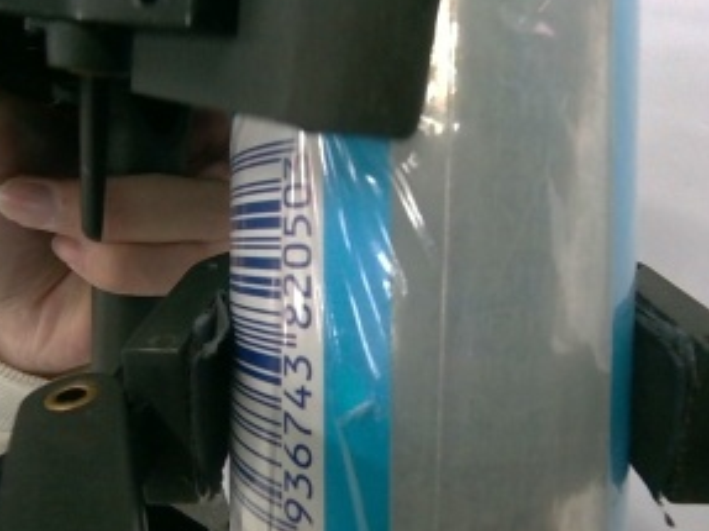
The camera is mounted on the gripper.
Check whether the spot at pixel (314,519) lies at a greater depth than the spot at pixel (648,519). Answer yes or no.
No.
